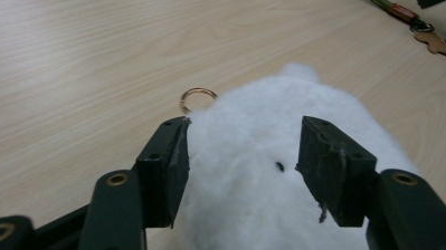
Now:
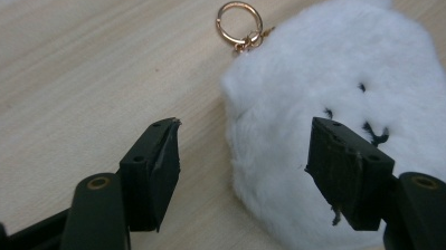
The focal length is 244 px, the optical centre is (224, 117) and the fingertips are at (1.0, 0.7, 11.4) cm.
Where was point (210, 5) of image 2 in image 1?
[177, 90]
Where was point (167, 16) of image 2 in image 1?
[139, 97]
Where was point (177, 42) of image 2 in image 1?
[143, 116]
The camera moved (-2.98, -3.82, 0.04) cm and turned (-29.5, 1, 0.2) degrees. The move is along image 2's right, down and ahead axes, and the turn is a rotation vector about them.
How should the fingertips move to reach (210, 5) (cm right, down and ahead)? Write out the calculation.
In image 1: (177, 90)
Lens distortion: small
Without the rotation = (177, 90) rotated by (29.5, -1, -0.2) degrees = (161, -59)
Shift in y = -59 - 5 = -64 px
Pixels from centre = -59 - 117 = -176 px
Depth = (focal length * move down - pixels from centre * move ahead) / shift = (244 * (-3.82) - (-176) * 0.04) / (-64) = (-932.08 - (-7.04)) / (-64) = -925.04 / (-64) = 14.5 cm
Right of the camera = (x - centre x) * depth / focal length = (210 - 224) * 14.5 / 244 = -0.8 cm
Down from the camera = (y - centre y) * depth / focal length = (5 - 117) * 14.5 / 244 = -6.7 cm
From the fingertips = (right, down, depth) - fingertips = (-0.8, -6.7, 14.5) - (1.0, 0.7, 11.4) = (-1.8, -7.4, 3.1) cm
Between the fingers? no
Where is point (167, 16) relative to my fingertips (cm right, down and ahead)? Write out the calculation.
In image 1: (139, 97)
Lens distortion: small
Without the rotation = (139, 97) rotated by (29.5, -1, -0.2) degrees = (116, -49)
Shift in y = -49 - 16 = -65 px
Pixels from centre = -49 - 117 = -166 px
Depth = (focal length * move down - pixels from centre * move ahead) / shift = (244 * (-3.82) - (-166) * 0.04) / (-65) = (-932.08 - (-6.64)) / (-65) = -925.44 / (-65) = 14.2 cm
Right of the camera = (x - centre x) * depth / focal length = (167 - 224) * 14.2 / 244 = -3.3 cm
Down from the camera = (y - centre y) * depth / focal length = (16 - 117) * 14.2 / 244 = -5.9 cm
From the fingertips = (right, down, depth) - fingertips = (-3.3, -5.9, 14.2) - (1.0, 0.7, 11.4) = (-4.3, -6.6, 2.8) cm
Between the fingers? no
